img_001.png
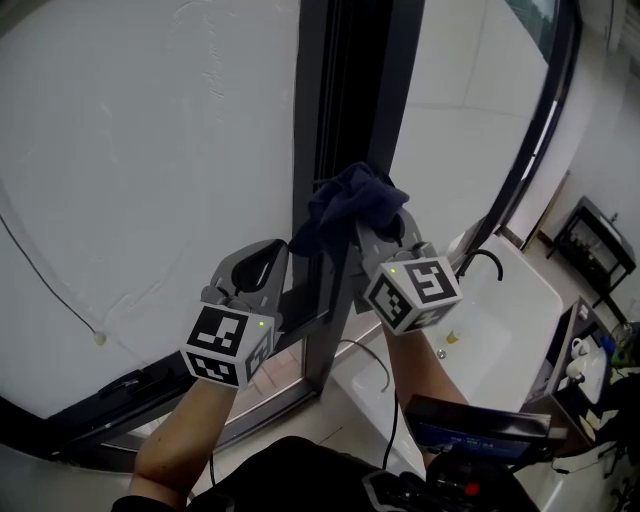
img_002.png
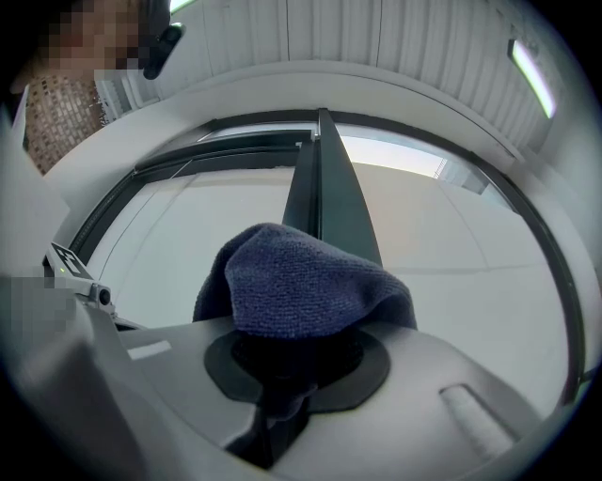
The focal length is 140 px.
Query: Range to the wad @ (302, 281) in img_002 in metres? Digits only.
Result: 0.066
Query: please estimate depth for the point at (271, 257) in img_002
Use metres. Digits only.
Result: 0.071
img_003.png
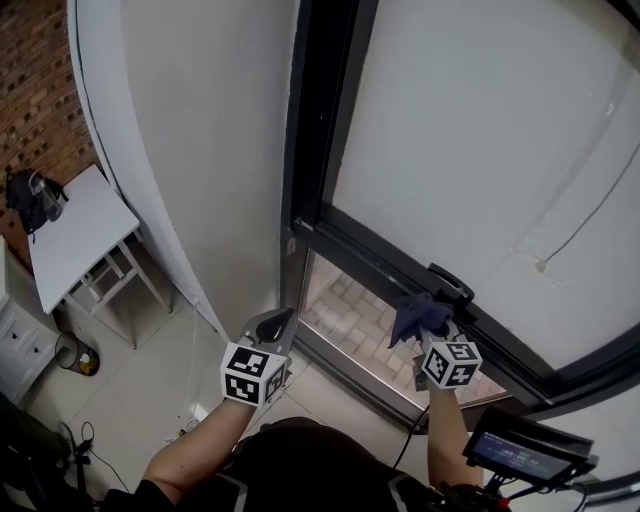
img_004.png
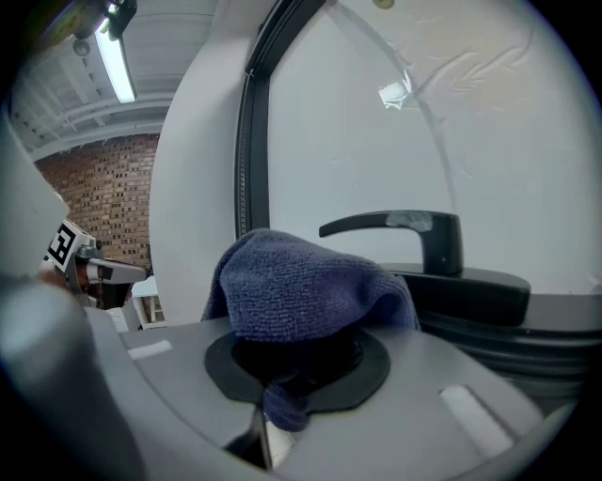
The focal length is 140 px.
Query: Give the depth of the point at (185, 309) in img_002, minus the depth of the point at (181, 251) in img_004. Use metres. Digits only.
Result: -0.187
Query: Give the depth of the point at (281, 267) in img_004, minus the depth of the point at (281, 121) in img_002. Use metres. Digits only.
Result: -0.872
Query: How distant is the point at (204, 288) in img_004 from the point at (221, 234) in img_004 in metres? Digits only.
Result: 0.193
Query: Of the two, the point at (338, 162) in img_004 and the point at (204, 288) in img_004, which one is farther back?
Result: point at (204, 288) in img_004
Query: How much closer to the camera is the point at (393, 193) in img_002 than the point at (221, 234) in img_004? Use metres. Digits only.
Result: 0.081
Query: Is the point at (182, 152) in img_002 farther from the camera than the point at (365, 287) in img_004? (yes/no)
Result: yes
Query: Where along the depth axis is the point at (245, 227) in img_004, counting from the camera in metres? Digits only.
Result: 0.385
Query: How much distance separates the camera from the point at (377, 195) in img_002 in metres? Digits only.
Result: 0.341
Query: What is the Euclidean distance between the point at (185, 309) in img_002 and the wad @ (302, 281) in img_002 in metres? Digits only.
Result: 0.244
